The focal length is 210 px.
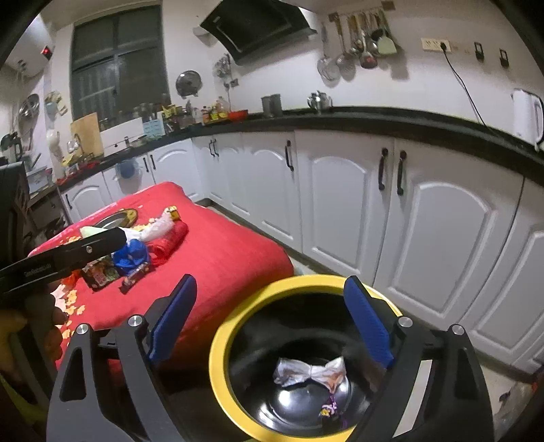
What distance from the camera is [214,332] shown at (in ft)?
0.87

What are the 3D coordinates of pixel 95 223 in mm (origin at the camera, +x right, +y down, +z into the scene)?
(-588, 2, 516)

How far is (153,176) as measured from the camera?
1508 millimetres

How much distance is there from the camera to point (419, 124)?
36.8 centimetres

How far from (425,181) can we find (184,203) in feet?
2.13

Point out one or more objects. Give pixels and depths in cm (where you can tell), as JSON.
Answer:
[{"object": "crumpled white wrapper", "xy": [309, 372], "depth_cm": 36.6}, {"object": "small purple candy wrapper", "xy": [328, 410]}]

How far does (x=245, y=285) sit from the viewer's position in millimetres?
298

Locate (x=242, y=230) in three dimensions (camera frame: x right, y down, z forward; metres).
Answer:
(-0.054, 0.013, 0.400)

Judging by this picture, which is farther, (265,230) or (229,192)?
(229,192)

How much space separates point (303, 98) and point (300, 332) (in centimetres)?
139.3

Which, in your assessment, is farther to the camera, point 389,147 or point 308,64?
point 308,64

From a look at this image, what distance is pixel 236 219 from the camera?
5.254ft

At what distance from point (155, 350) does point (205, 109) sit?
2.37 metres

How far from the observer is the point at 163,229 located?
1.142 feet

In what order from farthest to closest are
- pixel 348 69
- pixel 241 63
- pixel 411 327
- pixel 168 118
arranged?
pixel 168 118, pixel 241 63, pixel 348 69, pixel 411 327

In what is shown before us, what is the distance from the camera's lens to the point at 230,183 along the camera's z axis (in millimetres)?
1370

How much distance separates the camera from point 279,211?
3.445ft

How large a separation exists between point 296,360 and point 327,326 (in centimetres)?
11.9
